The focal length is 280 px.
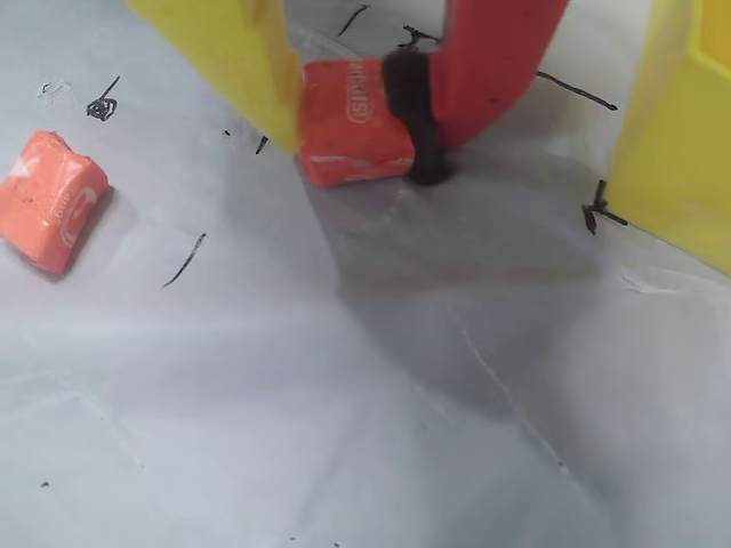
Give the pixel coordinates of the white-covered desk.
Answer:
(377,376)

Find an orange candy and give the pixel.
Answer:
(53, 199)

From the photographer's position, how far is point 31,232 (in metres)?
0.086

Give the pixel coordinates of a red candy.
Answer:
(348, 120)

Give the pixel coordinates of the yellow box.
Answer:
(681, 127)
